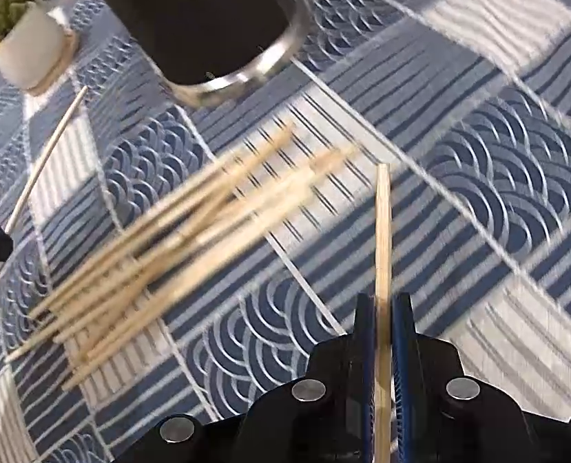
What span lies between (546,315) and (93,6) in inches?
20.41

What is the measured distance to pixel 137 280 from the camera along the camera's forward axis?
0.745ft

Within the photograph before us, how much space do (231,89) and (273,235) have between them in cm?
10.2

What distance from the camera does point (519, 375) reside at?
5.49 inches

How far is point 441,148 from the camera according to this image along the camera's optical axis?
0.19 metres

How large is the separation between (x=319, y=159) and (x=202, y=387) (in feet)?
0.41

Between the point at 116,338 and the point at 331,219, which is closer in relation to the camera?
the point at 331,219

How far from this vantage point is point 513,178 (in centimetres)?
16.8

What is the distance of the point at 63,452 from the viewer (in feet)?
0.69

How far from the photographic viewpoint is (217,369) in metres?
0.19

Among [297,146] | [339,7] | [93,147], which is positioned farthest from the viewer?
[93,147]

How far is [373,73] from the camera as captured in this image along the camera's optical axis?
21.8cm

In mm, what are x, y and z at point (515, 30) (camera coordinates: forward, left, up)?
(193, -125, 114)

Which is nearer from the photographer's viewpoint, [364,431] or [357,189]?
[364,431]

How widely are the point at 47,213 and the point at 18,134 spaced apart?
142 millimetres

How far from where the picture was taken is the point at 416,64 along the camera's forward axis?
21.0 centimetres

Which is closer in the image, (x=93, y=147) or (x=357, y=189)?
(x=357, y=189)

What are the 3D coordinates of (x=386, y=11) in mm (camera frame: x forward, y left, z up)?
(234, -58, 138)

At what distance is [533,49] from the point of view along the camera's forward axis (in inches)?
7.28

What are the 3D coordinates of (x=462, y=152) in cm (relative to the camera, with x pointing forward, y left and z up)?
(18.1, -8.1, 3.7)

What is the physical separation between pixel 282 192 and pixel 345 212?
36mm

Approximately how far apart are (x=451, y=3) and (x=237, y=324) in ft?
0.72

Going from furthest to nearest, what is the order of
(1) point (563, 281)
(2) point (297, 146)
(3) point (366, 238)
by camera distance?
(2) point (297, 146), (3) point (366, 238), (1) point (563, 281)
